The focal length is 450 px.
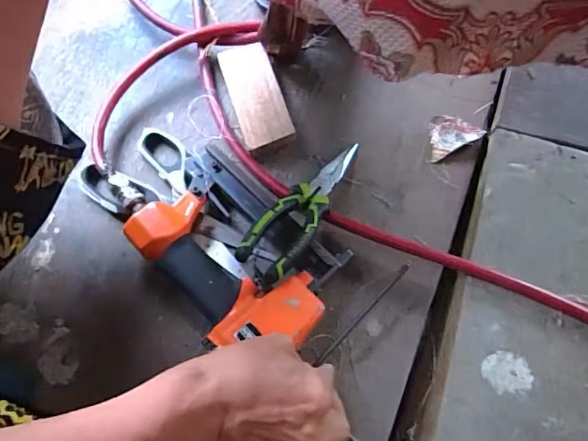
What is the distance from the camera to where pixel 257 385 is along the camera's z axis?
30.3 cm

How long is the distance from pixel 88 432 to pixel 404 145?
405 mm

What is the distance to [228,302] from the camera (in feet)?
1.332

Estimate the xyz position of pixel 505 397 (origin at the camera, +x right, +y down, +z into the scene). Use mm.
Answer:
(192, 161, 410)

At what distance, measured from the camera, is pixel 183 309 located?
0.444m

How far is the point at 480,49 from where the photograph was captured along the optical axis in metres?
0.269

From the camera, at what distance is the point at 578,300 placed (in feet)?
1.413

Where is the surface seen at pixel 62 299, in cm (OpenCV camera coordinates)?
(-22.9, 7.8, 44.8)

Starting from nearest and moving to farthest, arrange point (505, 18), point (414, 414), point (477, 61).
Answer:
point (505, 18)
point (477, 61)
point (414, 414)

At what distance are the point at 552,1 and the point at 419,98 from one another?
0.293 metres

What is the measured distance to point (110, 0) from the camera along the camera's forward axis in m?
0.566

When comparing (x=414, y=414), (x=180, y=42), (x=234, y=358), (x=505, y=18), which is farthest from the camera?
(x=180, y=42)

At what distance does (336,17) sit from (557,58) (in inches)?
5.38

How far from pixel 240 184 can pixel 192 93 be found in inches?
5.58

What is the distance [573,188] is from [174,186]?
42.1cm

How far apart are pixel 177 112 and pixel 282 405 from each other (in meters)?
0.354

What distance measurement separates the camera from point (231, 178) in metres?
0.472

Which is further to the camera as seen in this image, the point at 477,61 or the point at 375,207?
the point at 375,207

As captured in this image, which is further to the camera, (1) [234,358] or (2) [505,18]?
(1) [234,358]

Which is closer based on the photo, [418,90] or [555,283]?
[555,283]

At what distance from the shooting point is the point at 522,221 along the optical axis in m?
0.466

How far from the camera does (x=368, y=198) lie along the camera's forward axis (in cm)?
49.1

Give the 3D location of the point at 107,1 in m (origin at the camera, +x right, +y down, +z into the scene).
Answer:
(-0.233, -0.274, 0.565)
